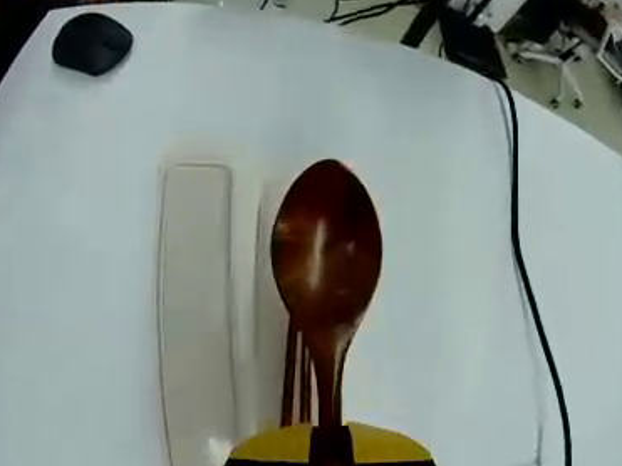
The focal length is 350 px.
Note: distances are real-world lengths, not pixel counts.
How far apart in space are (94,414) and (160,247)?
13.2 centimetres

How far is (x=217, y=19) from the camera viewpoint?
315mm

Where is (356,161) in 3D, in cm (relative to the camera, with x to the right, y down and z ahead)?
(3.8, -6.0, 29.4)

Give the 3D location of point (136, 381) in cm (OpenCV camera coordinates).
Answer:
(-12.1, 9.8, 20.6)

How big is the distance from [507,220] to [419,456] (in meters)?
0.301

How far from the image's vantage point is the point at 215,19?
0.315m

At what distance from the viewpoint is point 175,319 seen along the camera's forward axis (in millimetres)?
225

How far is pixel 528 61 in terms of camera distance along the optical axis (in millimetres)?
1714

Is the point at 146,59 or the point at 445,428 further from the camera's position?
the point at 146,59

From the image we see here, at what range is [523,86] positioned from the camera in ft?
5.248

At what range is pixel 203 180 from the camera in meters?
0.259

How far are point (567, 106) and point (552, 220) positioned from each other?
199.2 cm

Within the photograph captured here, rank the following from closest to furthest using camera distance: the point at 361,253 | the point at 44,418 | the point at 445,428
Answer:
the point at 361,253 → the point at 44,418 → the point at 445,428

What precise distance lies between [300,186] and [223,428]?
6.91 inches

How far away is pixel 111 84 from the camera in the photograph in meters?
0.268

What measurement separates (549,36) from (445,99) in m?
1.893

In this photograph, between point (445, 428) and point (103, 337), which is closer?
point (103, 337)

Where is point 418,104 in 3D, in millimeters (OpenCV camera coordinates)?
(107, -132, 333)

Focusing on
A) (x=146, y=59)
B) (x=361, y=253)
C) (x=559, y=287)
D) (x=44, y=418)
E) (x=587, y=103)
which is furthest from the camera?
(x=587, y=103)

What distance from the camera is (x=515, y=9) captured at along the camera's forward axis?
4.619 feet

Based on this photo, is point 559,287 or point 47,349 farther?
point 559,287

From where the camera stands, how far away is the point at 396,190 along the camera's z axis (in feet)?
0.965
